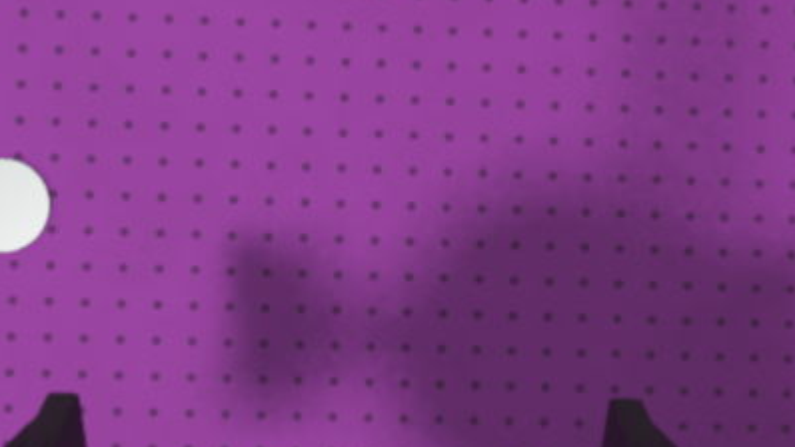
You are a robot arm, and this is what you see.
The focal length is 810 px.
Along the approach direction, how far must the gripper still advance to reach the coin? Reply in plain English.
For the fingertips to be even with the coin, the arm must advance 84 mm.
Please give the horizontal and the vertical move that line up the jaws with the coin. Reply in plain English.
Centering the claw on the coin means moving it 94 mm left and 3 mm up.
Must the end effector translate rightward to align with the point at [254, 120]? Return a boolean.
False
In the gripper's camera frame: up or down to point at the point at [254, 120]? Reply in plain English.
For pointing at the point at [254, 120], the required shift in the wrist image is up.
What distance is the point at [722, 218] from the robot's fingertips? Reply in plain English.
Measured at the fingertips, my distance to the point at [722, 218] is 143 mm.
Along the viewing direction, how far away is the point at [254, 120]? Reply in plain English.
The estimated depth of the point at [254, 120] from the camera is 228 mm.
